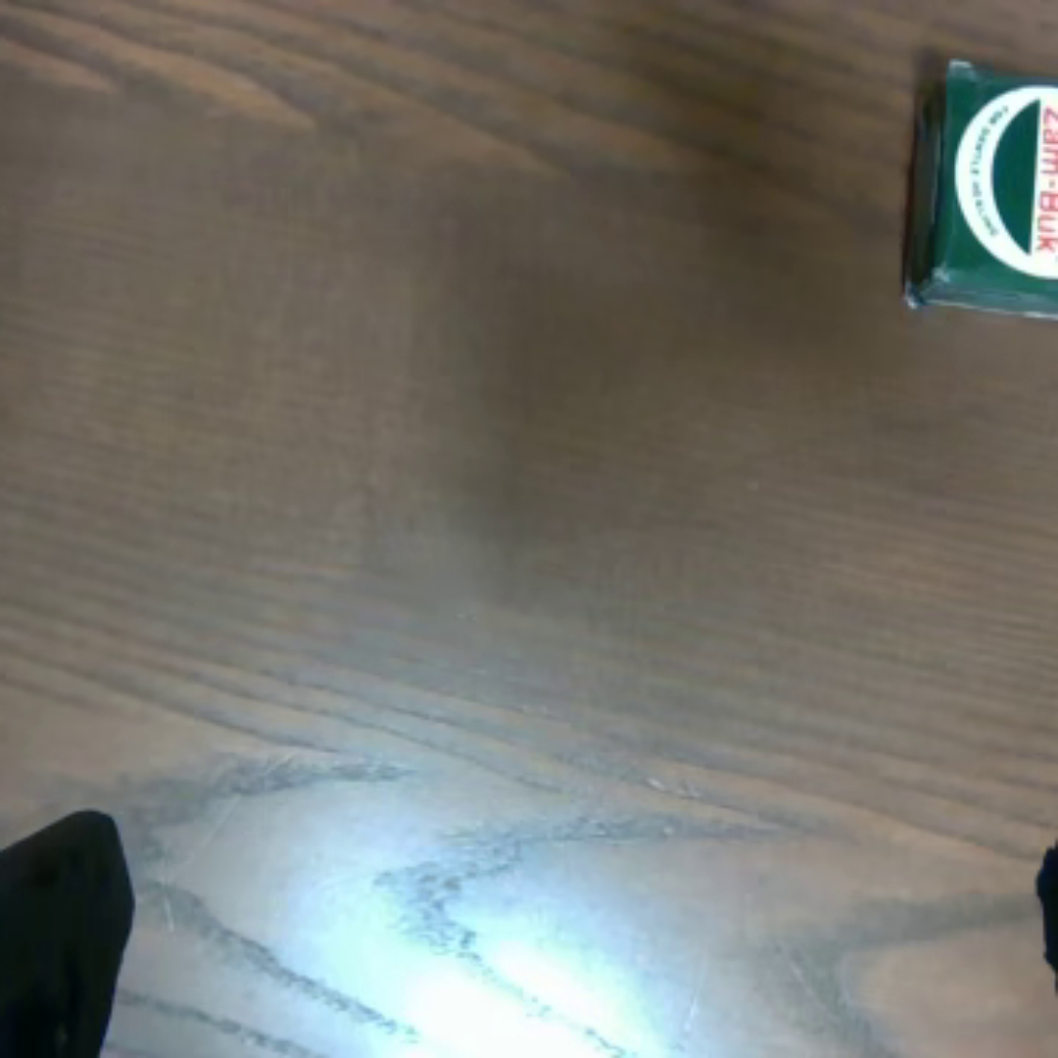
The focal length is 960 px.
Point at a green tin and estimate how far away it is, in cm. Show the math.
Position in the image: (1035, 148)
Endpoints: (1020, 312), (1044, 81)
Size in pixels = sqrt((1044 - 1020)^2 + (312 - 81)^2) = 232 px
Real size ≈ 6.4 cm
Distance from the camera = focal length * real size / size in pixels = 960 * 6.4 / 232 = 26.5 cm
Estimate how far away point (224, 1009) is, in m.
0.27
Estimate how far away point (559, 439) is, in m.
0.28
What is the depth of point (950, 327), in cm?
28.8
